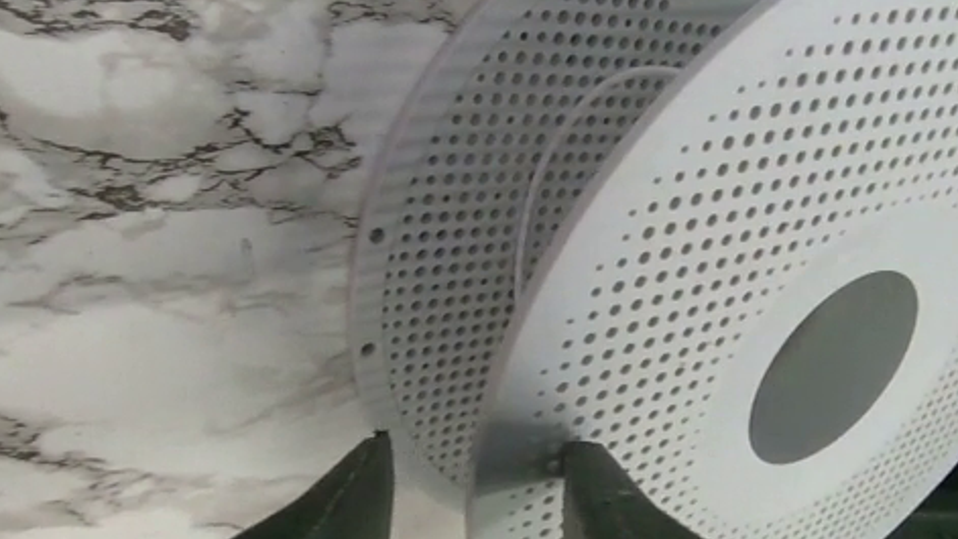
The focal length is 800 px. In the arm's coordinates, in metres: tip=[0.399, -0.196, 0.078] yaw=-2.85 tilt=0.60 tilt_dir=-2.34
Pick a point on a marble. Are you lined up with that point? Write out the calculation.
Marble: pixel (139, 72)
Where the gripper would land, going straight down: (484, 461)
Offset right in the image ~ -0.035 m
Offset up in the image ~ 0.063 m
Image right, in the arm's axes = (cos(yaw), sin(yaw)) = (cos(-2.85), sin(-2.85)) = (-0.958, -0.287)
Image up, in the arm's axes = (-sin(yaw), cos(yaw)) = (0.287, -0.958)
Move = offset right * image right + offset up * image up = -0.035 * (-0.958, -0.287) + 0.063 * (0.287, -0.958) = (0.052, -0.050) m
Target = tip + move = (0.399, -0.196) + (0.052, -0.050) = (0.451, -0.246) m
Distance to move = sqrt(0.052**2 + (-0.050)**2) = 0.072 m
Lined up (within 0.02 m)? 0.072 >= 0.02, so no
